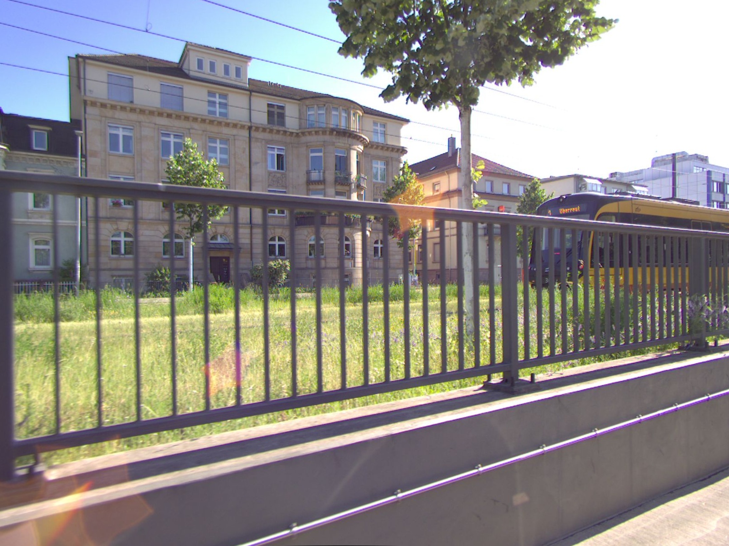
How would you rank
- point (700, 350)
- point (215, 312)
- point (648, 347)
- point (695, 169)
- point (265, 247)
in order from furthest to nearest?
point (695, 169)
point (265, 247)
point (215, 312)
point (648, 347)
point (700, 350)

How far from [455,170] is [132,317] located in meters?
8.70

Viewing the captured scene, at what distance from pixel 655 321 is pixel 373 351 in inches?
107

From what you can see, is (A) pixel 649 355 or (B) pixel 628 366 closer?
(B) pixel 628 366

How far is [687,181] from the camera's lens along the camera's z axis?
8257 centimetres

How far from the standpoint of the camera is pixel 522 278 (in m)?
2.91

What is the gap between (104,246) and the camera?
103 feet

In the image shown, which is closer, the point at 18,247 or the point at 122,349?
the point at 122,349

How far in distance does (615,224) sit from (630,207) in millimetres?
12792

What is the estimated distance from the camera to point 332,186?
39494 mm

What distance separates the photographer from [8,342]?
4527 mm

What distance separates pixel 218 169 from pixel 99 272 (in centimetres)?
2027

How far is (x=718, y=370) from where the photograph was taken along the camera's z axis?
3.90 m

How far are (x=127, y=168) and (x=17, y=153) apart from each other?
6639 mm

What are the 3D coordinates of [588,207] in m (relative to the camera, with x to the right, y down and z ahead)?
(6.45, -1.81, 13.28)

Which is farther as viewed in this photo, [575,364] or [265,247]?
[265,247]

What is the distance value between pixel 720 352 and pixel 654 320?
2.04 feet

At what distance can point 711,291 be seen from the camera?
4299mm

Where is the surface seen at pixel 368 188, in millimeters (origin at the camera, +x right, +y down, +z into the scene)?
(384, -7963, 43797)

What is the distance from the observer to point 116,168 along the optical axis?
3209cm

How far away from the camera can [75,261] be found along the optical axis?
58.9 inches

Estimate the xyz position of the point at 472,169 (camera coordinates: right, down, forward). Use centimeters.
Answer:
(109, -102, 463)

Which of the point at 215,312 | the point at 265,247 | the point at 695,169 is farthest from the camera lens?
the point at 695,169
